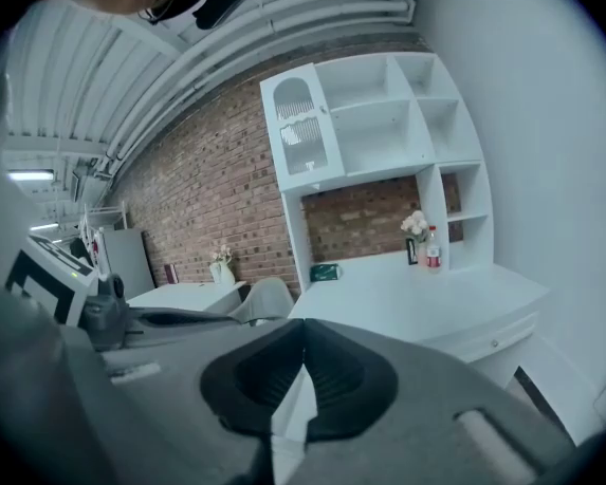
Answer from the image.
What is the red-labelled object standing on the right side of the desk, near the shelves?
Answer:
A bottle with a red cap
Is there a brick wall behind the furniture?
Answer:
Yes, a reddish-brown brick wall runs behind the furniture.
Say which is nearer to the lens: the desk at (420, 300) or the surface at (408, 199).
Answer:
the desk at (420, 300)
Depth comparison between the point at (432, 249) and the surface at (187, 290): which is farther?
Answer:
the surface at (187, 290)
Quick check: how far is the point at (432, 249) from the desk at (420, 300), in millimeters?
Answer:
292 mm
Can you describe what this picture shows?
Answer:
A wide-angle view from a gripper shows a white desk with a hutch of shelves against a brick wall, with flowers, a bottle and another white table nearby.
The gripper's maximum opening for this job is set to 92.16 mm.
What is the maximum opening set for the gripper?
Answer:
92.16 mm
